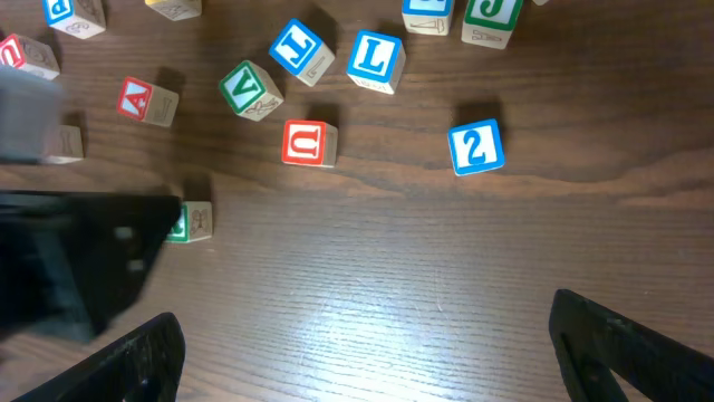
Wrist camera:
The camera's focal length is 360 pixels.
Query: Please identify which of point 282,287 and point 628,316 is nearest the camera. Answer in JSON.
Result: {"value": "point 628,316"}
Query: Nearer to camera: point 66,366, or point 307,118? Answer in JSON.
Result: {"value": "point 307,118"}
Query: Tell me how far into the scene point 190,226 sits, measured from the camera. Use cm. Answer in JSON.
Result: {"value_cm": 28.0}
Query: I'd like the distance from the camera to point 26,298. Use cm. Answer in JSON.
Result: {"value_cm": 16.1}
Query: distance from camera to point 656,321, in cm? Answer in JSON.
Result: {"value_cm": 22.7}
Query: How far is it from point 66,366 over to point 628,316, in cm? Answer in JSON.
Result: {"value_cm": 48.5}
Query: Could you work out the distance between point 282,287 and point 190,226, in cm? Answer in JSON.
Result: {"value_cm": 8.7}
